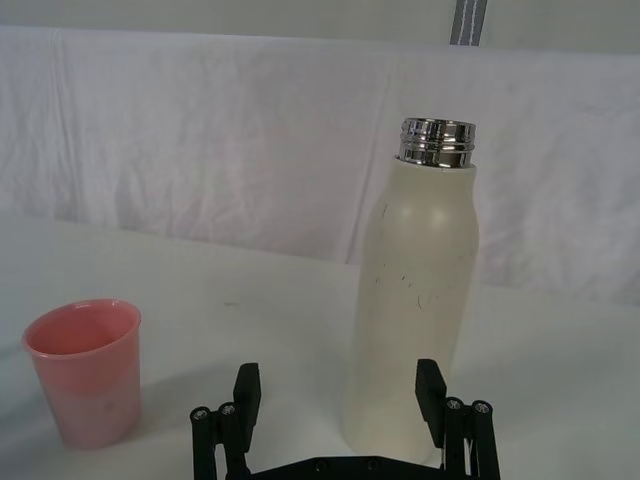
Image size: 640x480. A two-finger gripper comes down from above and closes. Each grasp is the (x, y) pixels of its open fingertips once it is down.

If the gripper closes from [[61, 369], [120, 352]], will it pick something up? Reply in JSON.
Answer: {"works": false, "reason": "too_narrow"}

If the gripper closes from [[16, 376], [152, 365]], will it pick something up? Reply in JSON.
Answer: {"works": true}

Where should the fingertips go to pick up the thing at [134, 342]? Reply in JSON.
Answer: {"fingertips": [[10, 383], [159, 342]]}

